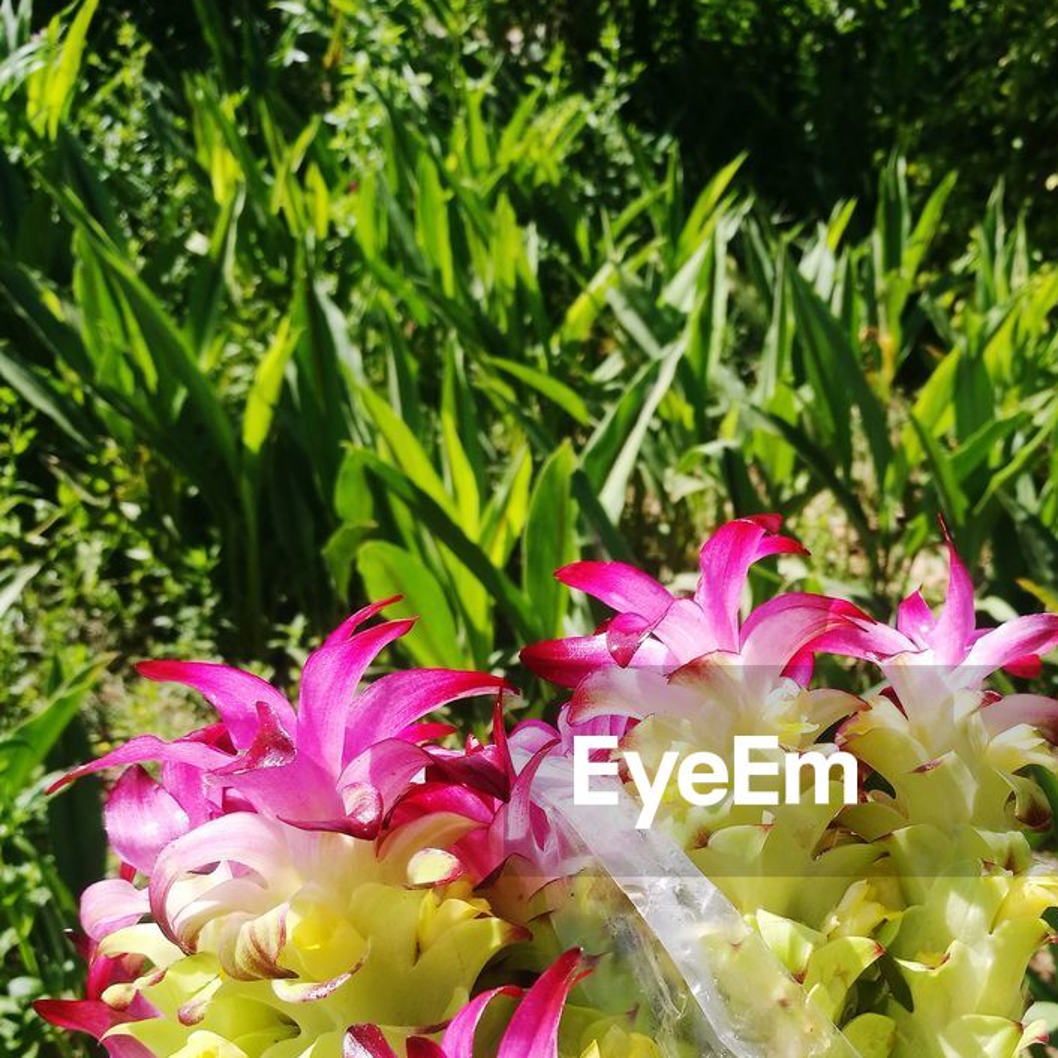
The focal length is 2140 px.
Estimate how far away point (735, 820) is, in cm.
44.2
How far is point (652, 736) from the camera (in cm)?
43.9
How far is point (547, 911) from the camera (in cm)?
43.9
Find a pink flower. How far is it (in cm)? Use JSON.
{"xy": [285, 747], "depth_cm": 41.7}
